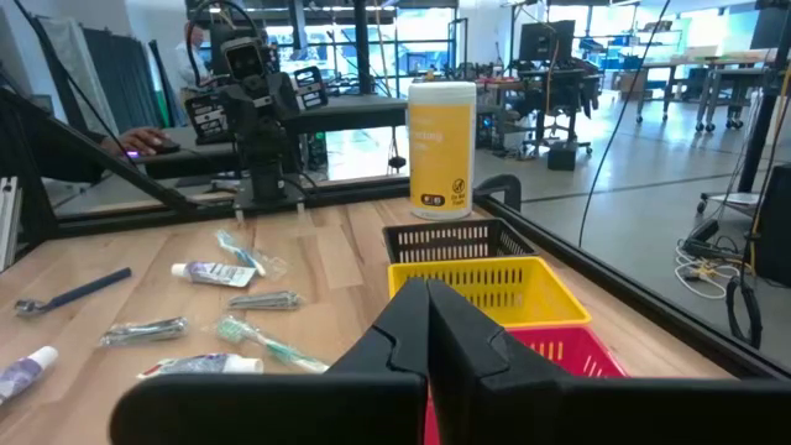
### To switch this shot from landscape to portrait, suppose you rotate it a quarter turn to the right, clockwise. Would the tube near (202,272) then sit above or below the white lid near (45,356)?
below

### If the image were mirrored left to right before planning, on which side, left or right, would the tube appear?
right

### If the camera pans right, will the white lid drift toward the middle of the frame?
no

